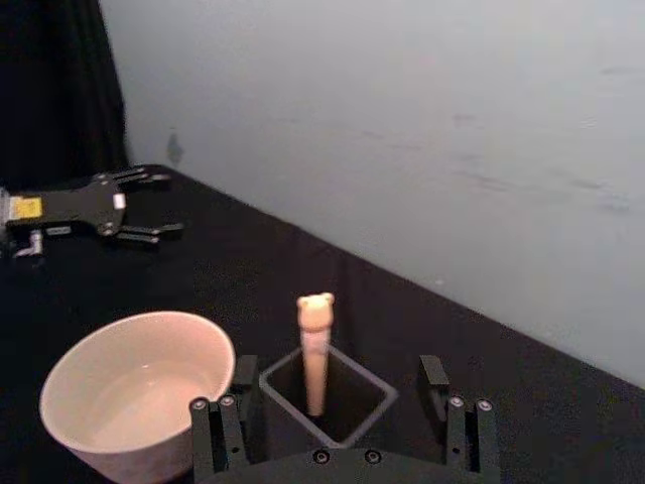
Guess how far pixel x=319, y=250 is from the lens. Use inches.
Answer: 23.2 inches
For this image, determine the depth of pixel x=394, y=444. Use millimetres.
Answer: 328 millimetres
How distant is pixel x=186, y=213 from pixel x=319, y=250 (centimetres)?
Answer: 26.0 centimetres
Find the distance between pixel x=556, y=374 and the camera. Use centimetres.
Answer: 39.3 centimetres
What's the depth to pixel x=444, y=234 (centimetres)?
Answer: 48.3 centimetres
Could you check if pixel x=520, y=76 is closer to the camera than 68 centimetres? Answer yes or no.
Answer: Yes
